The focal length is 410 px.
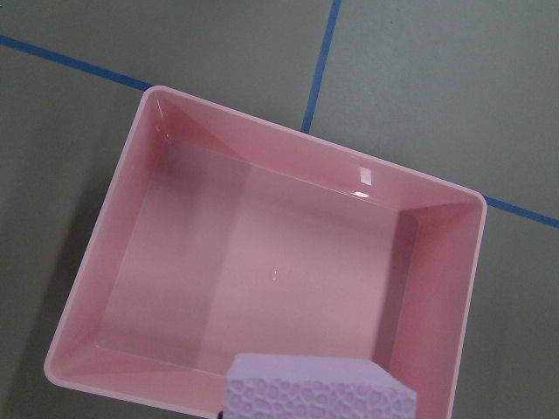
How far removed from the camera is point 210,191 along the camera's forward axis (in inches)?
17.08

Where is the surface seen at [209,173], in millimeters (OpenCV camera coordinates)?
(-76, -41, 436)

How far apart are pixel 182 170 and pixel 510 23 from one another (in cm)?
48.0

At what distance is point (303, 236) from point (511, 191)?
27.8cm

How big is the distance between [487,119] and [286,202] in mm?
288

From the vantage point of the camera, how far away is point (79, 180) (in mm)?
412

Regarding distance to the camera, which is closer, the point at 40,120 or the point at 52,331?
the point at 52,331

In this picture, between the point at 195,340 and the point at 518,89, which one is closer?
the point at 195,340

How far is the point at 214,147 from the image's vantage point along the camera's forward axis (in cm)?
43.1

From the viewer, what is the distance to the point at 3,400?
37.2 centimetres

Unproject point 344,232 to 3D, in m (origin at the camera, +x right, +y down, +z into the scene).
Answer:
(0.073, 0.024, 0.456)

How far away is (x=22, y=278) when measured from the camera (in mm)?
390

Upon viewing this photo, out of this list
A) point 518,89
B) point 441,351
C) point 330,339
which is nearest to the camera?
point 441,351

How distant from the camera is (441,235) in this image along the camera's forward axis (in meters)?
0.429

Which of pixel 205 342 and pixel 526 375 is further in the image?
pixel 526 375

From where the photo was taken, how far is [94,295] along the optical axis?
1.157 feet

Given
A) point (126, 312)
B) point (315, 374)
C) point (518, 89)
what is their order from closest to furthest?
point (315, 374) < point (126, 312) < point (518, 89)

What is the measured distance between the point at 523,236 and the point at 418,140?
0.587 feet

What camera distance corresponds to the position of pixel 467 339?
1.541 feet

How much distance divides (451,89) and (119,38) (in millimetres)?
400

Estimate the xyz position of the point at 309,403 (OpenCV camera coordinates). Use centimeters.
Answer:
(0.9, 6.0, 12.6)

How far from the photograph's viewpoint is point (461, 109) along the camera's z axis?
1.679ft

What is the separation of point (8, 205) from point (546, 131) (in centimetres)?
64.0
